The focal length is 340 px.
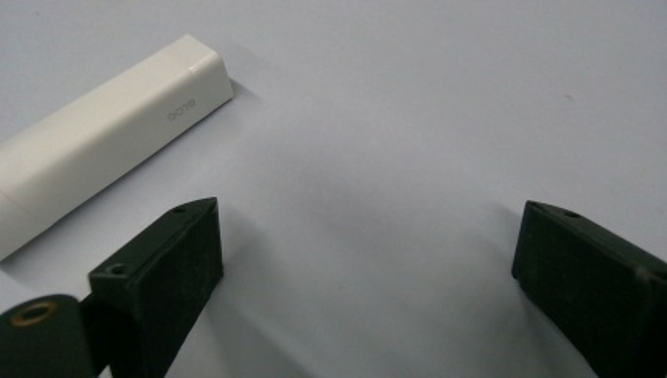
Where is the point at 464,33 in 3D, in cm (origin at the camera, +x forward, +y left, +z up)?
(14.7, -5.7, 6.7)

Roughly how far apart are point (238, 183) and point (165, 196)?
0.023 meters

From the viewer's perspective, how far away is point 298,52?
0.142m

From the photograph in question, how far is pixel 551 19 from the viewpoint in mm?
152

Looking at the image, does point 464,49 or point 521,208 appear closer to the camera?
point 521,208

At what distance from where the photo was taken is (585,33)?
5.80 inches

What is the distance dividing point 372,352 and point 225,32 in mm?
138

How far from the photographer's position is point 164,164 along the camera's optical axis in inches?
4.57

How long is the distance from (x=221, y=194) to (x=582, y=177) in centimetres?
12.0

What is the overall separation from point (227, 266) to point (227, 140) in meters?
0.045

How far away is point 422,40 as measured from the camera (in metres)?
0.145

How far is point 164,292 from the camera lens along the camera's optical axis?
61 mm

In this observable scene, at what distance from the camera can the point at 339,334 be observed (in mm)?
91

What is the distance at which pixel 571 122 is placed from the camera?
0.125 metres

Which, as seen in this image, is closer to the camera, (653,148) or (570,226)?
(570,226)

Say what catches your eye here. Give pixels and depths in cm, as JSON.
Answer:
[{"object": "bar", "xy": [101, 134], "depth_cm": 9.7}]

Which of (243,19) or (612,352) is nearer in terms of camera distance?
(612,352)

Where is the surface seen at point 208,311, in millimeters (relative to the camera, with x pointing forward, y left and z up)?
(94, 34, -34)
